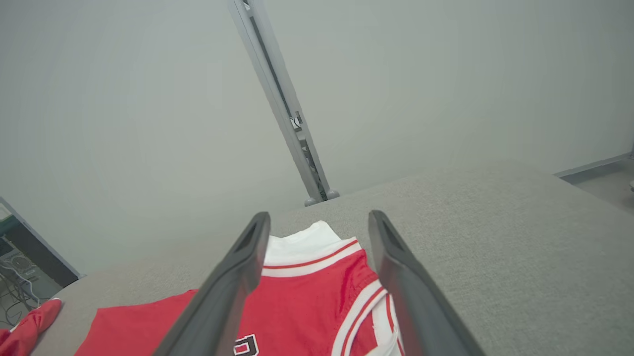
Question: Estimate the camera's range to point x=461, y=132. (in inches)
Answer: 27.2 in

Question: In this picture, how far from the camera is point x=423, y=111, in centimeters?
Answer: 66.9 cm

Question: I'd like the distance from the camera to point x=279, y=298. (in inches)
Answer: 10.7 in

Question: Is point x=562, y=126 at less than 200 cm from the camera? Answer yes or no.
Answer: yes

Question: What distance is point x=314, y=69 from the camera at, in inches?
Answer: 24.9 in

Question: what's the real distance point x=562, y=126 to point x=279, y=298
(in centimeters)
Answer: 89.6 cm

